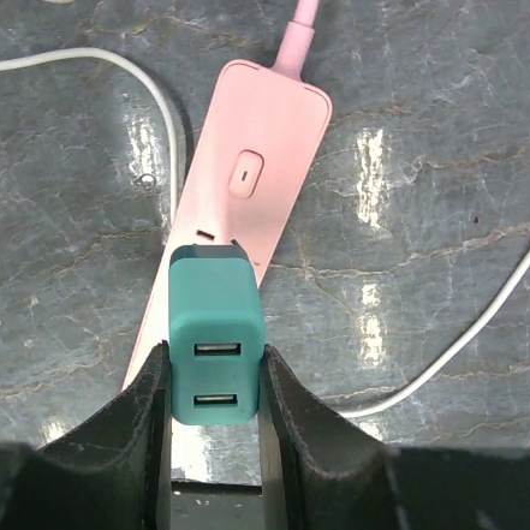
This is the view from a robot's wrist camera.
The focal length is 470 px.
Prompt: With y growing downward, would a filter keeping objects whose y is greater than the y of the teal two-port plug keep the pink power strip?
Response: No

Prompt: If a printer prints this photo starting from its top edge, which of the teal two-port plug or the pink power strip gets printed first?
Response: The pink power strip

